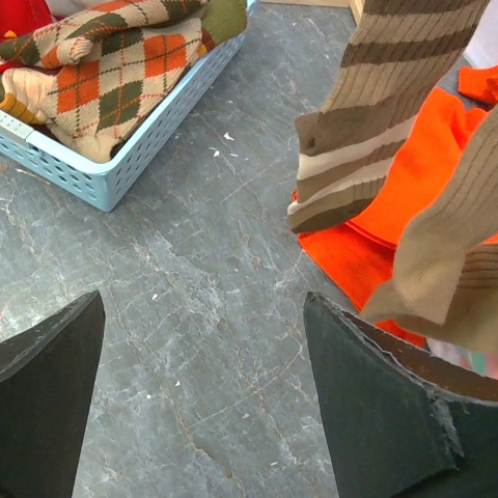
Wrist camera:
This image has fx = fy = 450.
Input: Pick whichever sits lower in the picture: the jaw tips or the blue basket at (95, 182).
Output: the jaw tips
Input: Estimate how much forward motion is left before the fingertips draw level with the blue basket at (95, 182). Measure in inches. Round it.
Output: 7 inches
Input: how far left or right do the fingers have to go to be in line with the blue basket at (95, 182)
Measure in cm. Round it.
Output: 8 centimeters left
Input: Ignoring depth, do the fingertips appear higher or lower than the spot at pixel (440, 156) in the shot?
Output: lower
